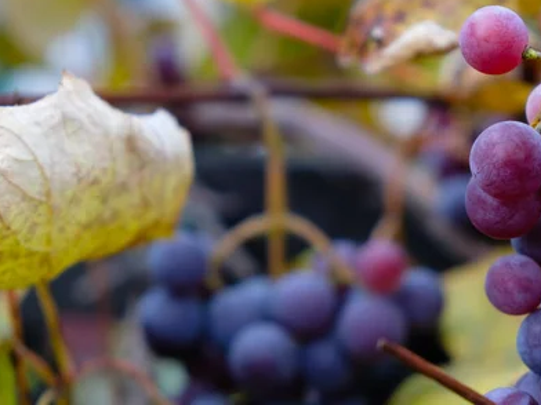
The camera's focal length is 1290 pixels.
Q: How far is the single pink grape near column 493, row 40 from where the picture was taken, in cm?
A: 25.7
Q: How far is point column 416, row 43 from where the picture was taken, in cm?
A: 35.0
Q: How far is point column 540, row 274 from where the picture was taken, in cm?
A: 27.4
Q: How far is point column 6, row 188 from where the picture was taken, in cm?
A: 30.7
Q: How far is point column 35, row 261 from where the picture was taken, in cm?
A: 31.7
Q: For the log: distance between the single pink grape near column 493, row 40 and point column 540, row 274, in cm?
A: 5.3
